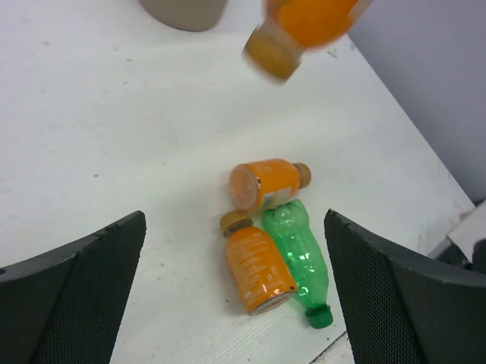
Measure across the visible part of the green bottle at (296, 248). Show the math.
Actual size ≈ 15.8 cm
Edges: (280, 206), (326, 326)
Apparent size = √((326 - 280)² + (326 - 206)²) = 129 px
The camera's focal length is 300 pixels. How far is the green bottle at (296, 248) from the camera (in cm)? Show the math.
Distance = focal length · actual size / apparent size = 300 · 15.8 / 129 = 36.7 cm
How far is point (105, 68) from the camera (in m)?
0.426
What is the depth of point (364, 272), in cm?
10.0
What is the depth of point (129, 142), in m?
0.392
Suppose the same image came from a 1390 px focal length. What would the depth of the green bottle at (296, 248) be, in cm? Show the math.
Distance = focal length · actual size / apparent size = 1390 · 15.8 / 129 = 170.2 cm
